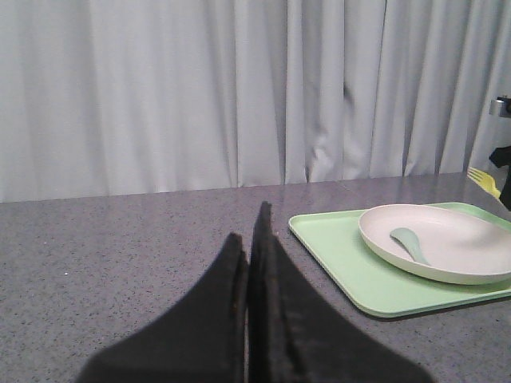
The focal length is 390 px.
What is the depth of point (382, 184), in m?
0.884
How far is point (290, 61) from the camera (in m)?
0.787
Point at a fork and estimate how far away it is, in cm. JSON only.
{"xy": [477, 175], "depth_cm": 65.9}
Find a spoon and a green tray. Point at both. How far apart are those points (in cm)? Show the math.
Spoon: pixel (403, 234), depth ≈ 59.3 cm
Green tray: pixel (386, 291), depth ≈ 48.1 cm
Gap across the image ≈ 8.2 cm
Depth gap = 59.3 - 48.1 = 11.2 cm
Straight-line distance = √(gap across the image² + depth gap²) = √(8.2² + 11.2²) = 13.9 cm
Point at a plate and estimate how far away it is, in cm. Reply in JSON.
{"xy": [465, 249], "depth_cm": 58.7}
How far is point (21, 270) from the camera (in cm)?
51.4
